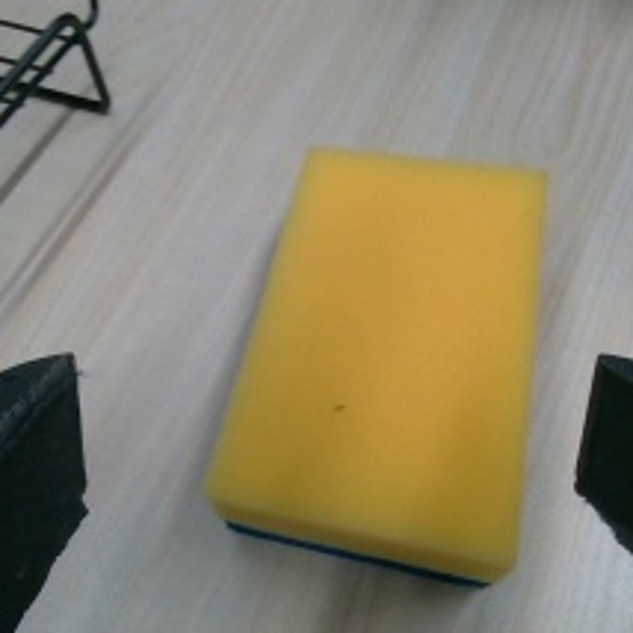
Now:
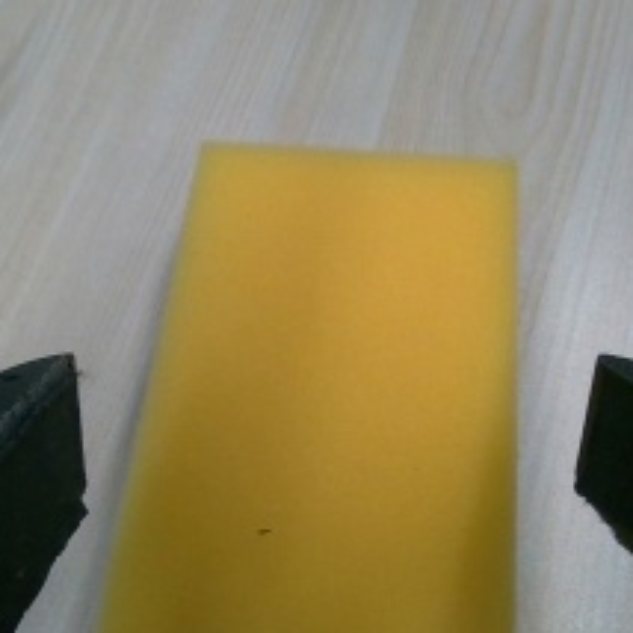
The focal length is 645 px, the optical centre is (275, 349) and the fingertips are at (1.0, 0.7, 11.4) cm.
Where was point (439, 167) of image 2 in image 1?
[488, 173]
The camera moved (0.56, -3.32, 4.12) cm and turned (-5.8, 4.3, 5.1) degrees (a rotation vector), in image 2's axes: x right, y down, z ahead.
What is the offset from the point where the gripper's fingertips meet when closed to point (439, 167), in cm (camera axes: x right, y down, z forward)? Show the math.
Match in image 1: (488, 173)
Lens distortion: small
With the camera's turn undone = (488, 173) rotated by (5.8, -4.3, -5.1) degrees = (422, 89)
Shift in y = 89 - 167 = -78 px
Pixels from centre = 89 - 349 = -260 px
Depth = (focal length · move down - pixels from centre · move ahead) / shift = (645 · (-3.32) - (-260) · 4.12) / (-78) = (-2141.4 - (-1071.2)) / (-78) = -1070.2 / (-78) = 13.7 cm
Right of the camera = (x - centre x) · depth / focal length = (439 - 275) · 13.7 / 645 = 3.5 cm
Down from the camera = (y - centre y) · depth / focal length = (167 - 349) · 13.7 / 645 = -3.9 cm
From the fingertips = (right, down, depth) - fingertips = (3.5, -3.9, 13.7) - (1.0, 0.7, 11.4) = (2.5, -4.6, 2.3) cm
Between the fingers? no
